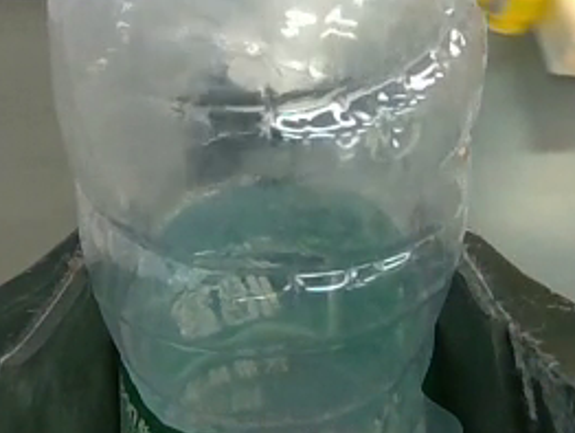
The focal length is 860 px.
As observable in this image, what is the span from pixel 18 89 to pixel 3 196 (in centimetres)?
11.4

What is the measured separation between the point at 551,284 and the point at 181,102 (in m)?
0.636

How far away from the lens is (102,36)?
0.098 meters

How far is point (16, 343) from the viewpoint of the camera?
8.9 centimetres

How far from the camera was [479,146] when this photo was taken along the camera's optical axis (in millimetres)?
769

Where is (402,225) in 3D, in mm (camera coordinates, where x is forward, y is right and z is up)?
(105, 14, -1)

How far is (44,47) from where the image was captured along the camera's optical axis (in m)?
0.739

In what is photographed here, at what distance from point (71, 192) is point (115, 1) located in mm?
573

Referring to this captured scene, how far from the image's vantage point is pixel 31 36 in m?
0.743

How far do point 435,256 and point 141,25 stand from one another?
0.046 m

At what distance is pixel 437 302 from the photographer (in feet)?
0.370

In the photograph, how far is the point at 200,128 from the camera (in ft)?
0.316

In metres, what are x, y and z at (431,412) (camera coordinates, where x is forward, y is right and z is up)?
(0.112, 0.018, -0.024)

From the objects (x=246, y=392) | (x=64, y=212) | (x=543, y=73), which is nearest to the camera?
(x=246, y=392)

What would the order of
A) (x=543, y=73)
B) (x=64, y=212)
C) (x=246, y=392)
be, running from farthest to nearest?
(x=543, y=73), (x=64, y=212), (x=246, y=392)

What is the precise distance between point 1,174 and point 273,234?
591mm

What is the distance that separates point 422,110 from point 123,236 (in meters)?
0.039

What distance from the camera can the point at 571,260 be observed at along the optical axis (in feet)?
2.322

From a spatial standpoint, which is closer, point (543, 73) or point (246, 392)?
point (246, 392)

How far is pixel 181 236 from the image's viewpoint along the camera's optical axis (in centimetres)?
10.1

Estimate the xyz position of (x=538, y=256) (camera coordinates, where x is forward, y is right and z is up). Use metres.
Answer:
(0.704, 0.203, -0.030)
